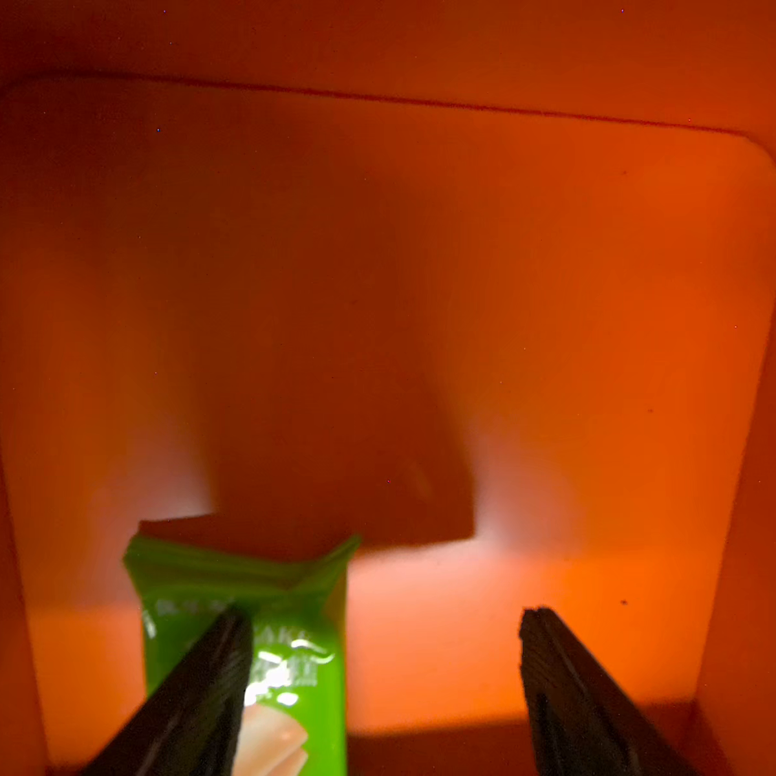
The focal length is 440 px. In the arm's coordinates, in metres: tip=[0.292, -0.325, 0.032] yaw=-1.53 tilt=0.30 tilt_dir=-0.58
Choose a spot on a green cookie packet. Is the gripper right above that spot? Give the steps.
Green cookie packet: pixel (186, 580)
Going straight down, the gripper lands at: (377, 573)
Offset right in the picture ~ -0.044 m
Offset up in the picture ~ 0.010 m
Picture right, in the arm's axes = (cos(yaw), sin(yaw)) = (cos(-1.53), sin(-1.53)) = (0.041, -0.999)
Picture up, in the arm's axes = (-sin(yaw), cos(yaw)) = (0.999, 0.041)
Move = offset right * picture right + offset up * picture up = -0.044 * (0.041, -0.999) + 0.010 * (0.999, 0.041) = (0.008, 0.044) m
Target = tip + move = (0.292, -0.325) + (0.008, 0.044) = (0.300, -0.281) m
Length of the move = sqrt(0.008**2 + 0.044**2) = 0.045 m
Lined up (within 0.02 m)? 0.045 >= 0.02, so no
